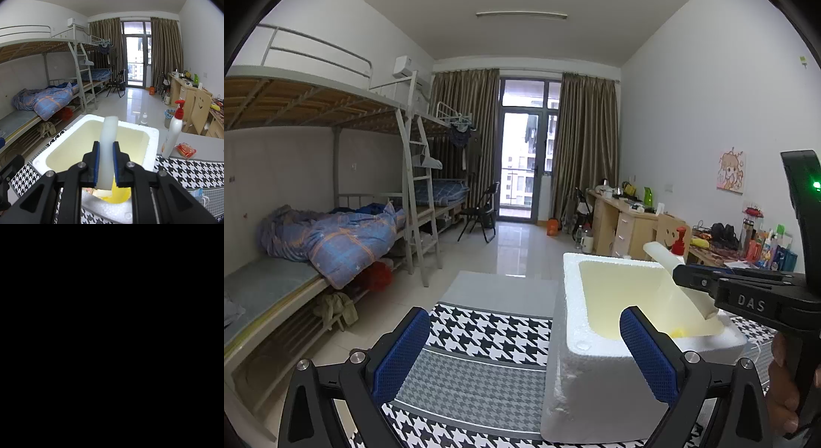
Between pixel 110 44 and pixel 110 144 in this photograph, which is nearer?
pixel 110 144

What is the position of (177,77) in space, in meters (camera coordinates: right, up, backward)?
(1.585, 0.854, -2.120)

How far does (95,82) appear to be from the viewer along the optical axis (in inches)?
113.13

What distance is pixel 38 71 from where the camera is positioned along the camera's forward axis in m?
1.84

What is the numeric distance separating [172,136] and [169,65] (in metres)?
3.58

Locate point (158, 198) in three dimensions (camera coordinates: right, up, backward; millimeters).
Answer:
(31, -55, -47)

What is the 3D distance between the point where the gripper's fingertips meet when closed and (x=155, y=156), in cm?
7.7

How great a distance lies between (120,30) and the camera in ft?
9.51

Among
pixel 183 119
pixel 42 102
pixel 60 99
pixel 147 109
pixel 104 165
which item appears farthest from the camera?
pixel 147 109

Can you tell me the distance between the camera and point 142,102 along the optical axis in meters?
2.63

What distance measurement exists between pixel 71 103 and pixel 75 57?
1.12 metres

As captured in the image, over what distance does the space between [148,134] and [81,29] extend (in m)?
4.13

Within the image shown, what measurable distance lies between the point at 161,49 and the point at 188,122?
8.913 feet

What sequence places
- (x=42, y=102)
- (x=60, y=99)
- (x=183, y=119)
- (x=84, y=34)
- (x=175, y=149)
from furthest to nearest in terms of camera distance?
(x=84, y=34) > (x=183, y=119) > (x=60, y=99) > (x=42, y=102) > (x=175, y=149)

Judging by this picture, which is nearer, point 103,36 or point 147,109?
point 147,109

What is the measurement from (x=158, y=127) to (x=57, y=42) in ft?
7.40

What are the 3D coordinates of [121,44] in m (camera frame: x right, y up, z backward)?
(0.357, 2.352, -3.110)

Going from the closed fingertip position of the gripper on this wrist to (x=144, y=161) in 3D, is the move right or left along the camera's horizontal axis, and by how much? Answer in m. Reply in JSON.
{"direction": "right", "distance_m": 0.053}

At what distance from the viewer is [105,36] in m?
3.11

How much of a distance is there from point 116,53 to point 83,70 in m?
2.12

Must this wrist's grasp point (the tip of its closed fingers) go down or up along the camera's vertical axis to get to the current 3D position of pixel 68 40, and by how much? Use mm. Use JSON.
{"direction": "up", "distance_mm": 1292}

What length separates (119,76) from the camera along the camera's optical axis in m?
3.07

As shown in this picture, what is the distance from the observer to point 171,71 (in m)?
2.94

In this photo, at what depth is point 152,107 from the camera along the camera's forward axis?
93.20 inches

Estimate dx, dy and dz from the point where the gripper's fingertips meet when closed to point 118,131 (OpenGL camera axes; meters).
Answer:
(0.019, 0.003, -0.093)

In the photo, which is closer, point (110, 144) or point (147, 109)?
point (110, 144)

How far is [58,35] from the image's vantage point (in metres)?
2.03
